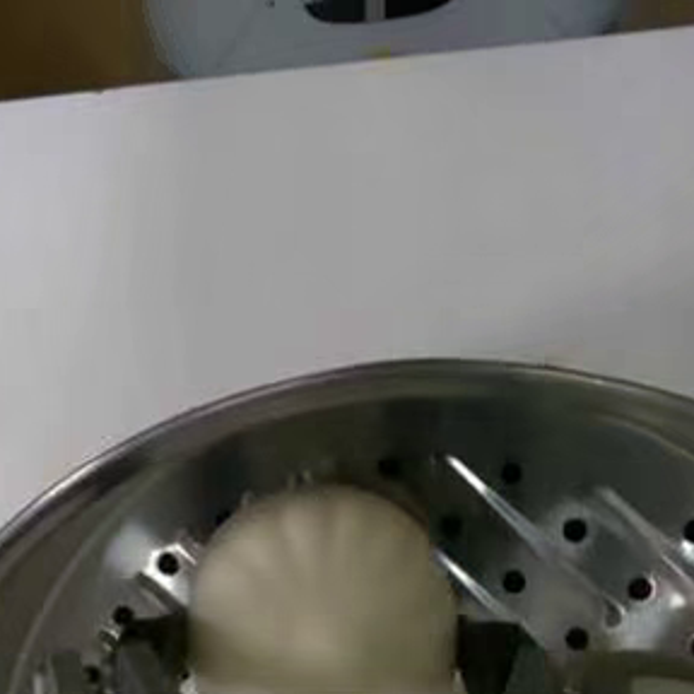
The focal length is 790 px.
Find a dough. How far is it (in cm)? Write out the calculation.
Pixel: (319, 596)
Endpoints: (191, 595), (454, 595)
Size in pixels = 454 - 191 = 263 px
Physical size ≈ 7.7 cm
Depth = focal length * physical size / size in pixels = 790 * 7.7 / 263 = 23.1 cm
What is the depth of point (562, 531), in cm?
22.9
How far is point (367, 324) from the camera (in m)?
0.378
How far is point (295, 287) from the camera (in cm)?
38.1
